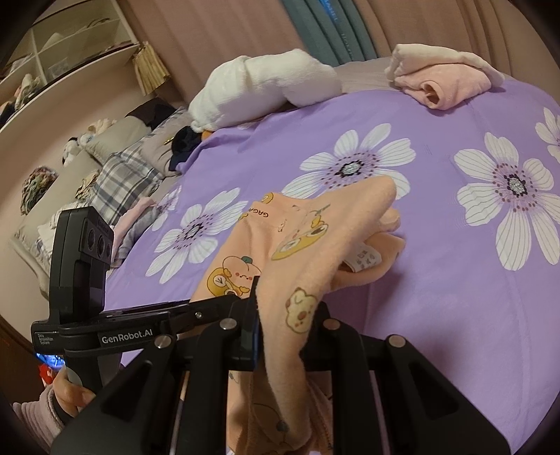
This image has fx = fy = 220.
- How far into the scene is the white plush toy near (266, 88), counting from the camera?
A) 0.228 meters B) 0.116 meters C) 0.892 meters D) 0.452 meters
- D)
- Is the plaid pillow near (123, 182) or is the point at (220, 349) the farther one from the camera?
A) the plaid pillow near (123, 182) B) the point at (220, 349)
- A)
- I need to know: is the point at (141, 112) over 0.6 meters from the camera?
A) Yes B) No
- A)
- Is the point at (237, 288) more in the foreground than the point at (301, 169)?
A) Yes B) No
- A)
